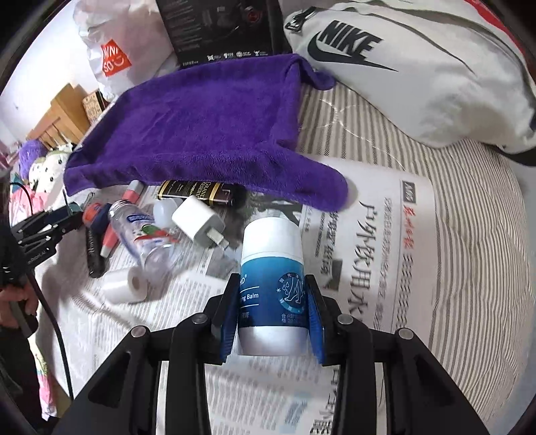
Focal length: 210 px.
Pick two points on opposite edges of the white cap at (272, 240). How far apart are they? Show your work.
Real size: about 3.1 cm
Edge pixels: (243, 240), (300, 240)
Apparent size = 300 - 243 = 57 px
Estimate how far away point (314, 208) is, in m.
0.156
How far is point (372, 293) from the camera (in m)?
0.126
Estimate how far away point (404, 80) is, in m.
0.134
